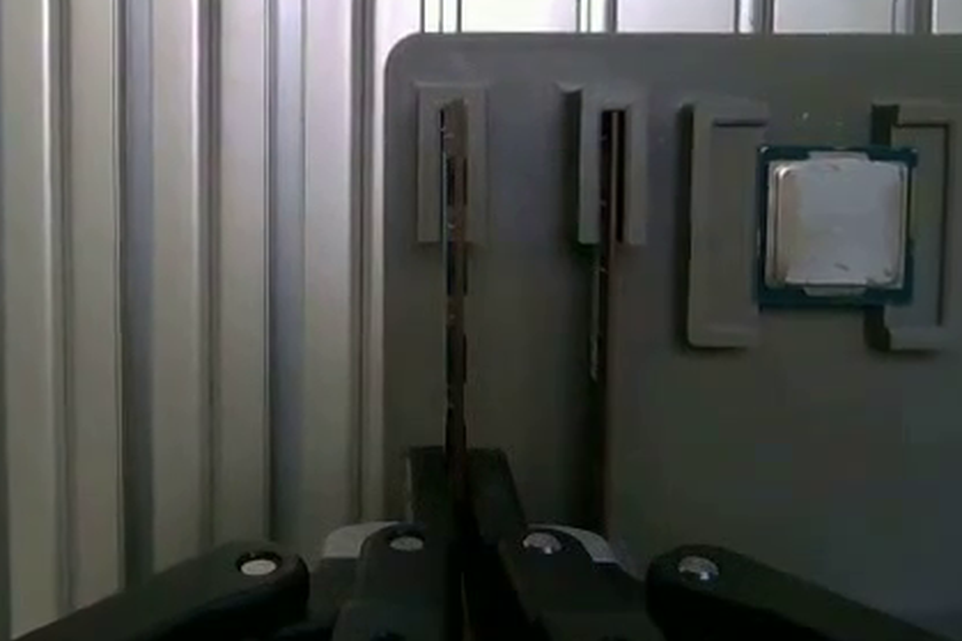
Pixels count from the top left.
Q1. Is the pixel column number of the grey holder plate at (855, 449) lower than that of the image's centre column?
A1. no

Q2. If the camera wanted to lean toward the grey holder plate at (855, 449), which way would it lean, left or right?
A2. right

